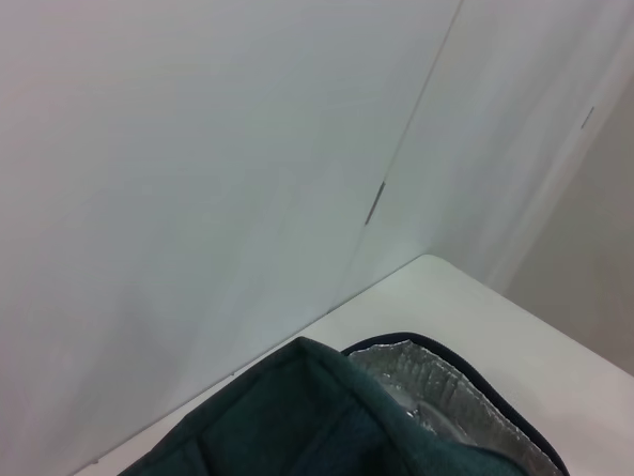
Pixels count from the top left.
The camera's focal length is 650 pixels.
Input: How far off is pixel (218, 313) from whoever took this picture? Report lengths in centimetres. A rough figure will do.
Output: approx. 45 centimetres
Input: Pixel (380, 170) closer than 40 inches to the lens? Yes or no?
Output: yes
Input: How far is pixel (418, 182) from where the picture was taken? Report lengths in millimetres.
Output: approx. 630 millimetres
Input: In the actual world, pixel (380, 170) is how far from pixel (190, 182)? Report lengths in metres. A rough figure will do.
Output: approx. 0.23 metres
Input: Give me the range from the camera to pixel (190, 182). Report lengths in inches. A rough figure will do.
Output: approx. 13 inches
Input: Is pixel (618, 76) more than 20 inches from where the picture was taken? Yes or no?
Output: yes
